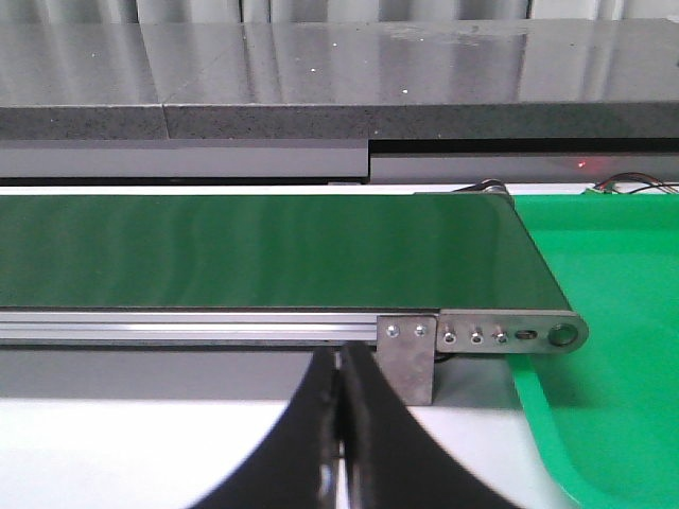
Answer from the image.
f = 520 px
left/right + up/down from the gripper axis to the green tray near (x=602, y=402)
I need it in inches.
The alignment correction needed for the green tray near (x=602, y=402) in the tool frame is 6.1 in right and 5.2 in down.
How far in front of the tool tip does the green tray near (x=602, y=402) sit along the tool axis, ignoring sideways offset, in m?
Estimated 0.167 m.
